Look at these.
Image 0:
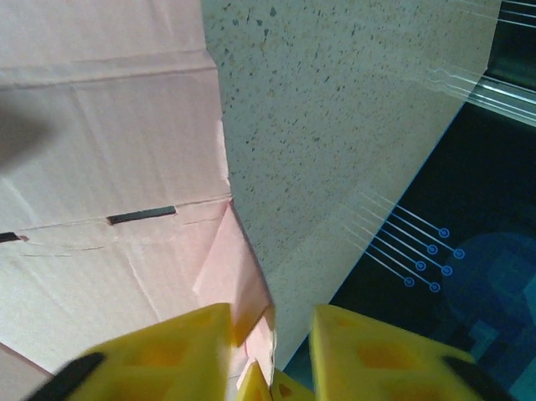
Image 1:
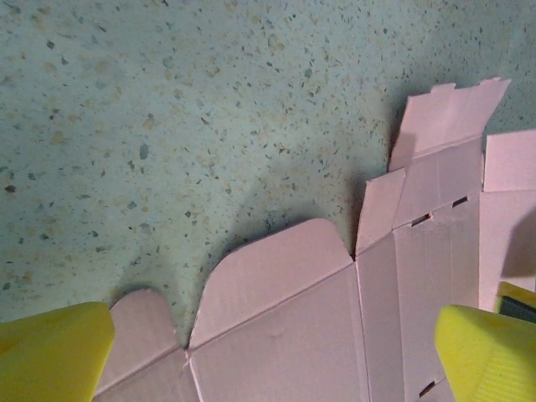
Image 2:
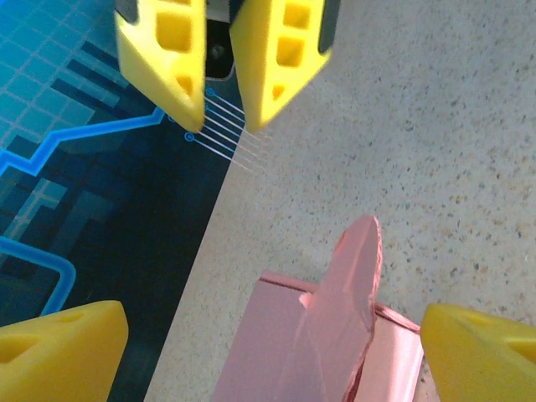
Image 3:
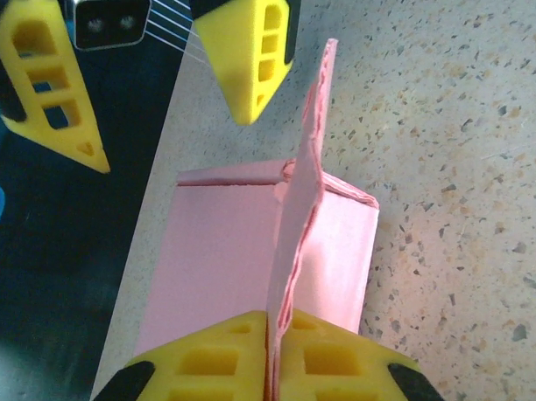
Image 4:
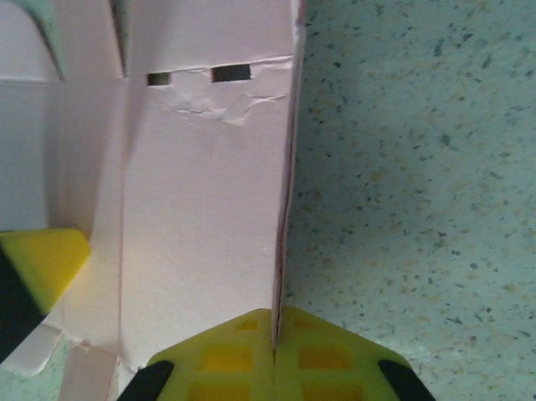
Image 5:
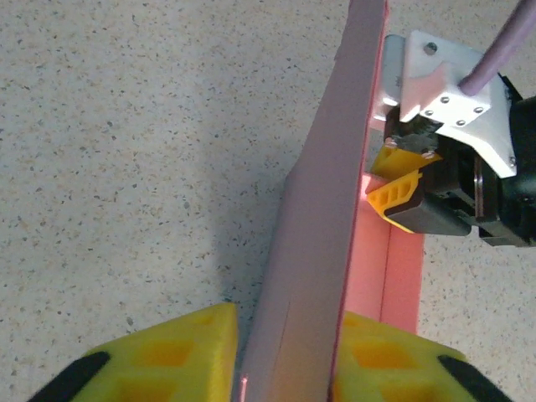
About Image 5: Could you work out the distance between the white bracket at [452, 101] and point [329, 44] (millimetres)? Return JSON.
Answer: {"value_mm": 228}
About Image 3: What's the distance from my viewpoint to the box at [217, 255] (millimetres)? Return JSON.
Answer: {"value_mm": 129}
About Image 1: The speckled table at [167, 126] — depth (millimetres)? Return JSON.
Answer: {"value_mm": 122}
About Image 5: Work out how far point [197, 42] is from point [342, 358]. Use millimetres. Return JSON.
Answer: {"value_mm": 290}
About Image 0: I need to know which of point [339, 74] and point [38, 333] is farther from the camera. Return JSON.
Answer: {"value": "point [339, 74]"}
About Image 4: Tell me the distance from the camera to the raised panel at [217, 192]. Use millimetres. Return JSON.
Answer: {"value_mm": 146}
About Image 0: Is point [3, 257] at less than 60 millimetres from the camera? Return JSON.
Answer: {"value": false}
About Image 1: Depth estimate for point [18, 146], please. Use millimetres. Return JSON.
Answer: {"value_mm": 98}
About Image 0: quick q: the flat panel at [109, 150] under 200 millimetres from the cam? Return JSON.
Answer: {"value": true}
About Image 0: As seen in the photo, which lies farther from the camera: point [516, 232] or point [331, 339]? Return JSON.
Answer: {"value": "point [516, 232]"}
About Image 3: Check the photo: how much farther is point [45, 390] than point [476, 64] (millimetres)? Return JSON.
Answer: {"value_mm": 256}
